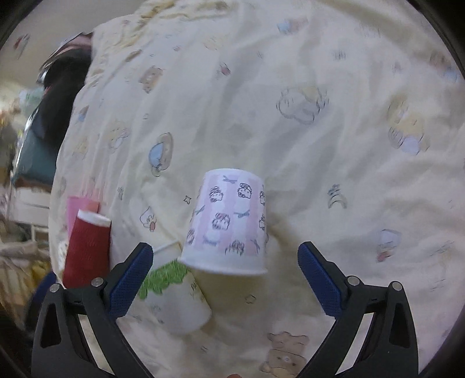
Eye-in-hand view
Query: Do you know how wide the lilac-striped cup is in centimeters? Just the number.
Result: 5.4
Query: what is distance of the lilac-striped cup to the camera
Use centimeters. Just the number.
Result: 11.4
